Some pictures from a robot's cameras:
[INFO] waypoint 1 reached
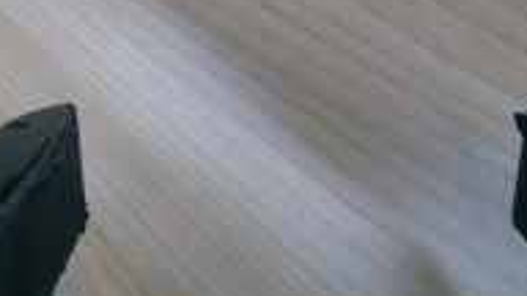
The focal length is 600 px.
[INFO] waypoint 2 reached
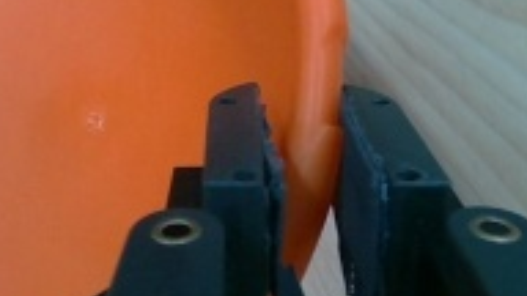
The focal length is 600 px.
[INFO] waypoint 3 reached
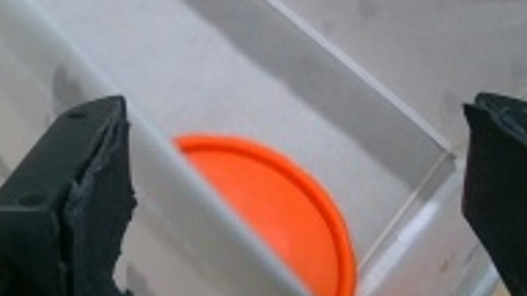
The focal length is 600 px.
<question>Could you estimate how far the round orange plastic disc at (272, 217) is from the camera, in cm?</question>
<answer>The round orange plastic disc at (272, 217) has a depth from the camera of 35.7 cm.</answer>
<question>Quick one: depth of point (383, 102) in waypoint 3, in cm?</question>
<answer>In camera coordinates, point (383, 102) in waypoint 3 has a depth of 45.2 cm.</answer>
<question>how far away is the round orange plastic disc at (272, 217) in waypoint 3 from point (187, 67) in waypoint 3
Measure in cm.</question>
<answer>The segment joining point (187, 67) in waypoint 3 and the round orange plastic disc at (272, 217) in waypoint 3 has a length of 13.5 cm.</answer>
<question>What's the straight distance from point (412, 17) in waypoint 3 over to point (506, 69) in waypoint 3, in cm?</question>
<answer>distance from point (412, 17) in waypoint 3 to point (506, 69) in waypoint 3 is roughly 7.1 cm</answer>
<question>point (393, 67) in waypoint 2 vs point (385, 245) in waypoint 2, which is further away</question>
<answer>Comparing how far point (393, 67) in waypoint 2 and point (385, 245) in waypoint 2 are from the camera, the farther is point (393, 67) in waypoint 2.</answer>
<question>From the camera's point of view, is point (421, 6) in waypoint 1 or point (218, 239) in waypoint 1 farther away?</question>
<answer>Comparing how far point (218, 239) in waypoint 1 and point (421, 6) in waypoint 1 are from the camera, the farther is point (421, 6) in waypoint 1.</answer>
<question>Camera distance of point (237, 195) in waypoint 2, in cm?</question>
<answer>The estimated depth of point (237, 195) in waypoint 2 from the camera is 7.4 cm.</answer>
